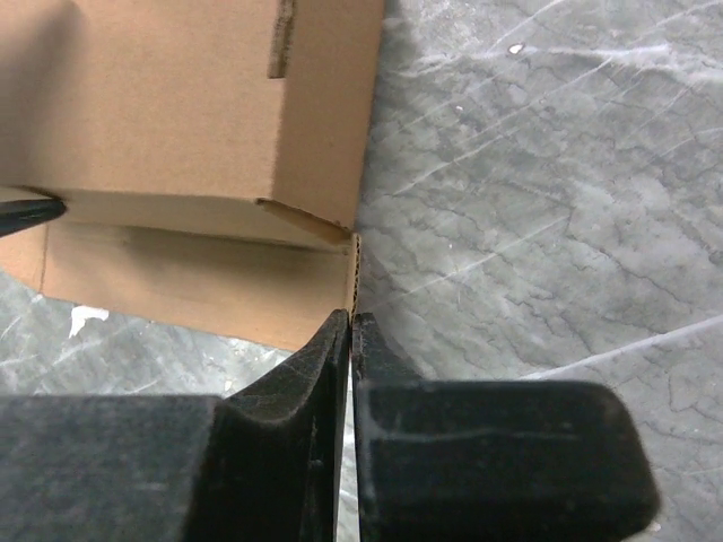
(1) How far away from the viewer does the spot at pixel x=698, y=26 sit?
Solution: 0.122 m
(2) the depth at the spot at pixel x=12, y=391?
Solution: 0.243 m
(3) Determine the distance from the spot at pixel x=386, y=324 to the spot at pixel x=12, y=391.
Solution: 0.226 m
